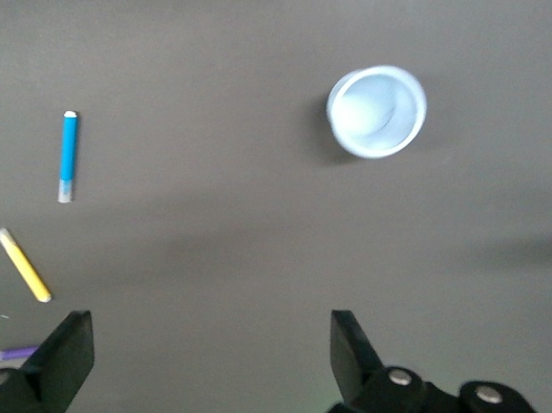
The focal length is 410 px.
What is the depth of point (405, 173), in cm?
51.9
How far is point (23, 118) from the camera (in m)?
0.565
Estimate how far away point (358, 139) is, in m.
0.485
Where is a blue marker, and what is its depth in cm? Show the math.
Location: (67, 153)
Endpoints: (64, 203), (71, 112)
Apparent size = √((71 - 64)² + (203 - 112)²) = 91 px
Actual size ≈ 13.5 cm
Distance from the camera = focal length · actual size / apparent size = 410 · 13.5 / 91 = 60.8 cm
